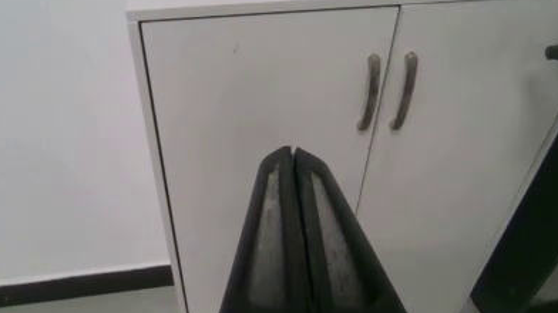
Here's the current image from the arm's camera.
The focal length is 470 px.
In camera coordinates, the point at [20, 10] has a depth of 66.0 cm.
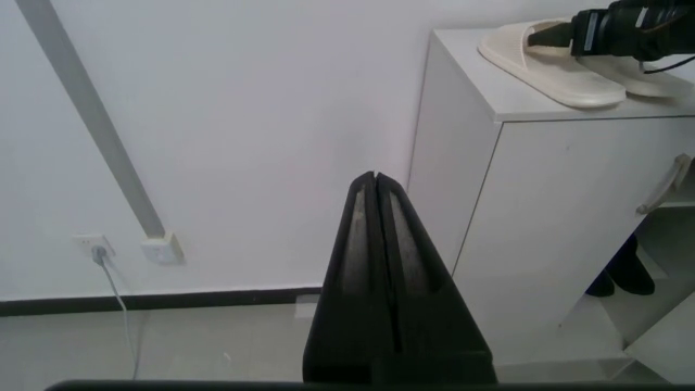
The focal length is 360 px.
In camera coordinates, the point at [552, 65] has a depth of 41.6 cm.
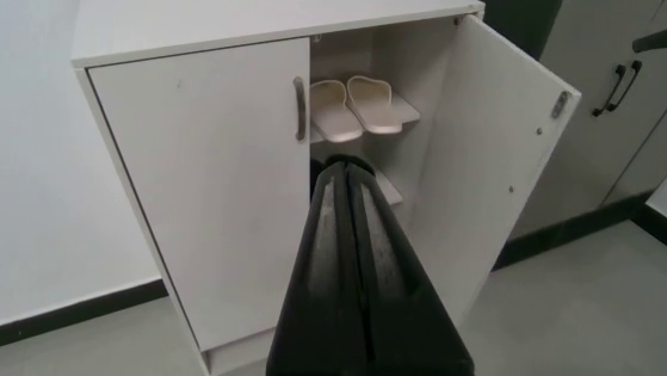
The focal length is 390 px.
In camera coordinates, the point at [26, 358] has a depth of 91.3 cm.
